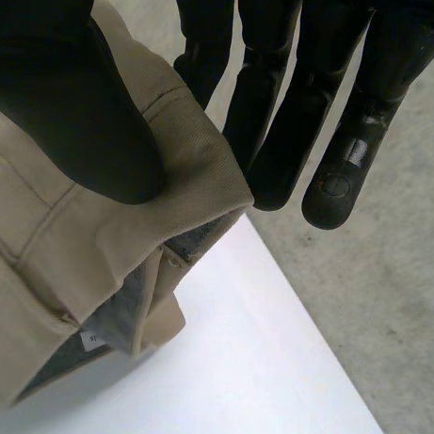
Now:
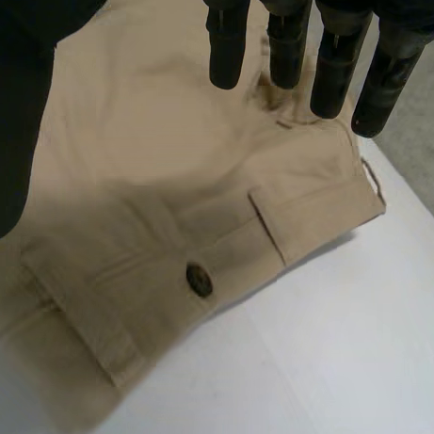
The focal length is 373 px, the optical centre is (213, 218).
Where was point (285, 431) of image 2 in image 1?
out of view
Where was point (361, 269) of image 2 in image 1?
[183, 395]
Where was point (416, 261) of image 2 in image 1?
[262, 364]
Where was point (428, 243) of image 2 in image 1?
[285, 337]
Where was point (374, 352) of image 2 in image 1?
out of view
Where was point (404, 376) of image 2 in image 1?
out of view
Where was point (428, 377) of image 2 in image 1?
out of view
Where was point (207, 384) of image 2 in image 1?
out of view
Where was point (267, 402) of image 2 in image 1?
out of view
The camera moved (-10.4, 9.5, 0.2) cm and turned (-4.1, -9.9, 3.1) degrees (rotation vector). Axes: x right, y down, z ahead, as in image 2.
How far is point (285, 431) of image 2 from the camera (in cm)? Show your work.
Same point in image 1: out of view, so can't triangulate
Depth by eye ≈ 21.0 cm
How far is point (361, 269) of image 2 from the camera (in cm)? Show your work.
Same point in image 1: (183, 395)
Lens distortion: small
With the camera's turn undone = (183, 395) rotated by (4.1, 9.9, -3.1) degrees = (256, 363)
Shift in x = 256 − 361 = -105 px
Pixels from centre = 256 − 213 = 43 px
Depth = (focal length × move right − pixels from centre × move ahead) ÷ shift = (373 × (-10.4) − 43 × 0.2) ÷ (-105) = (-3879.2 − 8.6) ÷ (-105) = -3887.8 ÷ (-105) = 37.0 cm
